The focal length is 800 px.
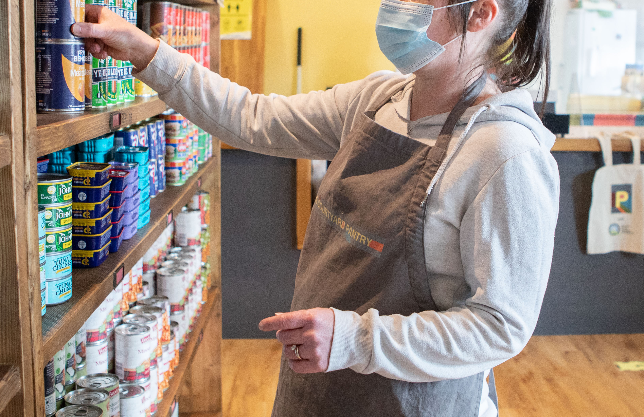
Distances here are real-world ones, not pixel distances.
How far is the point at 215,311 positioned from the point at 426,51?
1807 millimetres

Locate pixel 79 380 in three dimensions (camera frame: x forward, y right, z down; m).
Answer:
(1.74, -0.51, 0.36)

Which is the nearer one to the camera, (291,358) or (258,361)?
(291,358)

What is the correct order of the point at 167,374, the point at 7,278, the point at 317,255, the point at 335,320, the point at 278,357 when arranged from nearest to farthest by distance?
the point at 7,278 → the point at 335,320 → the point at 317,255 → the point at 167,374 → the point at 278,357

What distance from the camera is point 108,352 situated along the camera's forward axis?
185cm

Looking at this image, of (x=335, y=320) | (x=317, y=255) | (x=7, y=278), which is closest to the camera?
(x=7, y=278)

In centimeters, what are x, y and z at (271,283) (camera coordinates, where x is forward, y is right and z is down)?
(397, -25, 36)

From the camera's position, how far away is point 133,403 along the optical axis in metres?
1.86

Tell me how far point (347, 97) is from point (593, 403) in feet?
7.15

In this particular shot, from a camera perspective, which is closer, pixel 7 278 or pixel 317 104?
pixel 7 278

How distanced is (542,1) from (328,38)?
17.7ft

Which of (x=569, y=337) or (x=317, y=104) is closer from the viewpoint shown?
(x=317, y=104)

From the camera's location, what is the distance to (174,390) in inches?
83.7

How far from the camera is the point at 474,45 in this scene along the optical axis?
1423 millimetres

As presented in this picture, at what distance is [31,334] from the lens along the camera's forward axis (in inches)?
42.4

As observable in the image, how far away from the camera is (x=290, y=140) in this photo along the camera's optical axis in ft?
5.73

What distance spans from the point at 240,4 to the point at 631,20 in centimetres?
323

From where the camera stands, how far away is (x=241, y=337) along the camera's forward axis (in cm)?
406

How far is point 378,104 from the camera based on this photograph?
1.57 metres

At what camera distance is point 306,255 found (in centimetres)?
155

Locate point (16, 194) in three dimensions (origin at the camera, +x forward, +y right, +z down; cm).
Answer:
(101, -38, -2)

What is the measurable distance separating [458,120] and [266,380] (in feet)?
7.94

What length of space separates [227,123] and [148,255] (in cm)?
74
